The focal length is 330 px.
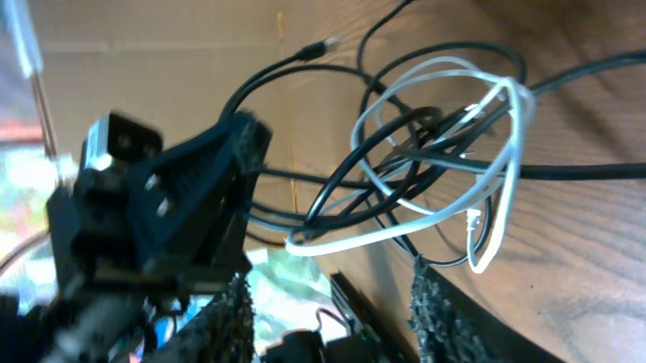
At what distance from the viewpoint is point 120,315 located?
0.160m

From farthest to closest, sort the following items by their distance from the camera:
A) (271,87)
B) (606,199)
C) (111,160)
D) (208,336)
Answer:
(271,87) > (111,160) > (606,199) > (208,336)

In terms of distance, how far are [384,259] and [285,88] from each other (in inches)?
24.38

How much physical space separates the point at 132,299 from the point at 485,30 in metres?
0.277

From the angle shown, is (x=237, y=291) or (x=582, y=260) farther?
(x=582, y=260)

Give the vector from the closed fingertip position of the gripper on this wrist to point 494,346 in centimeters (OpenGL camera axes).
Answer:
(3.1, 0.6, 3.8)

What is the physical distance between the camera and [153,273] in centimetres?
15.1

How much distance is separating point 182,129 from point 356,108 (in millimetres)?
568

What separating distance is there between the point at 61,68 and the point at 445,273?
0.926 meters

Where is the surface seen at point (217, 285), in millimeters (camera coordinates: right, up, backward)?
(-56, -58, -178)

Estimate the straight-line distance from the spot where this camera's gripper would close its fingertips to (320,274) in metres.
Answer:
1.007

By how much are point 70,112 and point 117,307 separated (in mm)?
834

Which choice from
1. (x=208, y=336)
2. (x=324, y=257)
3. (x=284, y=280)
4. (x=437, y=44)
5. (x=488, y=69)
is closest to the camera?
(x=208, y=336)

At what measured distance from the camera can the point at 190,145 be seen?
0.579 feet

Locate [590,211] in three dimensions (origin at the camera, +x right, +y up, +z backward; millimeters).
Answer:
(151, -17, -180)

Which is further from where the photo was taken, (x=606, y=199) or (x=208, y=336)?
(x=606, y=199)

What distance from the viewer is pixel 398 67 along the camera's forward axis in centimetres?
35.3

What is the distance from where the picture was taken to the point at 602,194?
0.174 meters

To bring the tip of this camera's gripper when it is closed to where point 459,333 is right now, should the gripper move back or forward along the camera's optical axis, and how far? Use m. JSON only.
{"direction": "back", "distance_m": 0.031}

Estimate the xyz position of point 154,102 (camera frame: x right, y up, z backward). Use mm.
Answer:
(-420, 198, -830)

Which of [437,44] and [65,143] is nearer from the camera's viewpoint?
[437,44]

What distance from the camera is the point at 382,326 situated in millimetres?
473

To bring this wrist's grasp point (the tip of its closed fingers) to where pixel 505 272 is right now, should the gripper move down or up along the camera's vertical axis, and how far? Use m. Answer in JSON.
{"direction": "down", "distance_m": 0.035}

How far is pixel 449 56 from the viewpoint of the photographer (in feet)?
0.894

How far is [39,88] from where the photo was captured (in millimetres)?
757

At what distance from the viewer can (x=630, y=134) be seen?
0.519 ft

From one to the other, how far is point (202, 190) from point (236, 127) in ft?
0.120
